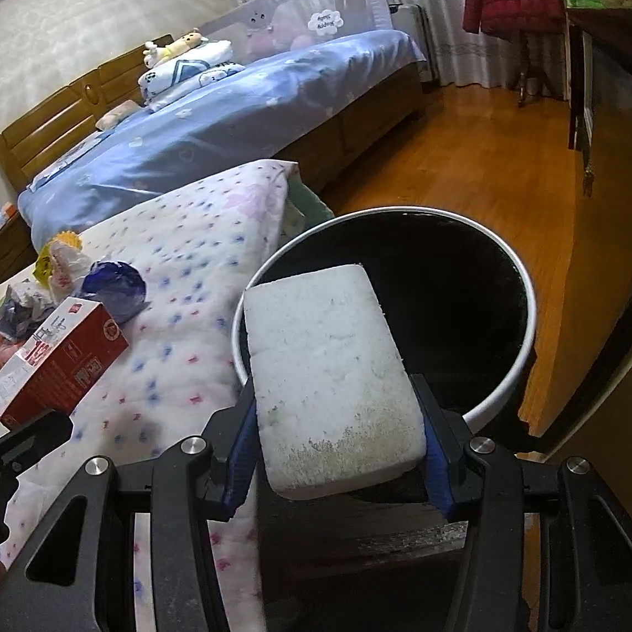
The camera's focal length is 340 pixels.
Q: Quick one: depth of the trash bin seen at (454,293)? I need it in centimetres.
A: ~28.7 cm
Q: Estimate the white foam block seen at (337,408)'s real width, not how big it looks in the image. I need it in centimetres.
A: ~4.6 cm
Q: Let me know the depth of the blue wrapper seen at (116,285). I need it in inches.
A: ~8.8 in
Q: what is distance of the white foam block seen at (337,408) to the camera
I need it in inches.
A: ~3.7 in
